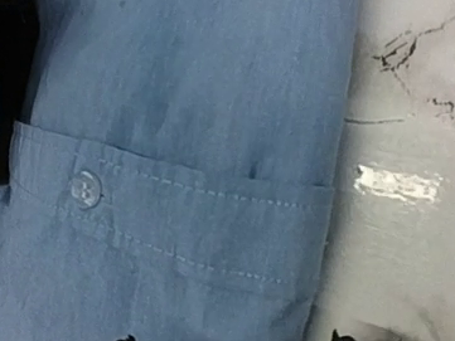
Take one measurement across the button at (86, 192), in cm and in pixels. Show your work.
True span ≈ 1.2 cm
Edge pixels: (86, 171), (86, 208)
Span in pixels = 208 - 171 = 37 px
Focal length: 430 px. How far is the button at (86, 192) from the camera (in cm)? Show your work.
Distance from the camera = focal length · true span / span in pixels = 430 · 1.2 / 37 = 13.9 cm
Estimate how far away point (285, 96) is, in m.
0.108
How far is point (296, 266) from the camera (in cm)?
10.0
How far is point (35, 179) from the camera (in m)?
0.155
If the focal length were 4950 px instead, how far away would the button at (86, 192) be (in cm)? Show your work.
Distance from the camera = focal length · true span / span in pixels = 4950 · 1.2 / 37 = 160.5 cm
